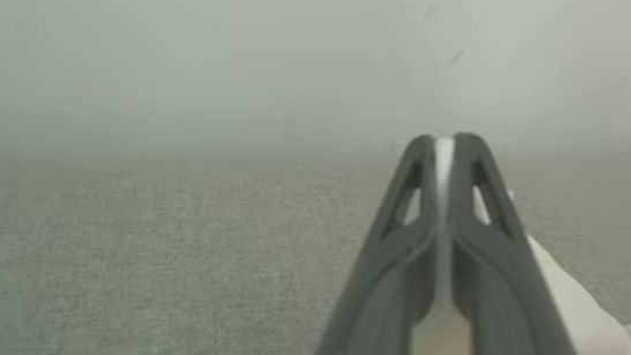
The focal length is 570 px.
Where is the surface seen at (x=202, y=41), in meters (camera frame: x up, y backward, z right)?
(0.092, -0.395, -0.074)

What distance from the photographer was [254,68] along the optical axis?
1.356 ft

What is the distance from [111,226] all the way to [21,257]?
3.4 centimetres

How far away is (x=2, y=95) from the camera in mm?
396

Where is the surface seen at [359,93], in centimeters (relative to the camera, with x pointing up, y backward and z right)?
(6.6, -43.9, 3.5)

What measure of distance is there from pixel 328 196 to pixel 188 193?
0.224 ft

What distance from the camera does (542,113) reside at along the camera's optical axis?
1.586 feet

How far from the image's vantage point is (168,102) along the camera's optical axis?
1.371 ft

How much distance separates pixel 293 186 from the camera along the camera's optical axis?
0.304m

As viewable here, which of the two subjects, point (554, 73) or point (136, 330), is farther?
point (554, 73)

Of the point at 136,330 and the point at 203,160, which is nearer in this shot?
the point at 136,330

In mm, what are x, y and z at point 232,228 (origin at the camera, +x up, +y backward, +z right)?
(-22, -265, -35)

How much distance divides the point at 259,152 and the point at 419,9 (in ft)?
0.540

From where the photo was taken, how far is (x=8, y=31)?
37.3cm

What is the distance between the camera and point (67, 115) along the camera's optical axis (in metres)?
0.412

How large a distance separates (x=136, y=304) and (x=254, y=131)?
238 millimetres

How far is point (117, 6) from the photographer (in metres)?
0.373

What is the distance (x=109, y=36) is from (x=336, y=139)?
0.175 metres

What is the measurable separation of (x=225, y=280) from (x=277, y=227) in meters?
0.043

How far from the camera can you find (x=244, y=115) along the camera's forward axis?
43.3 cm
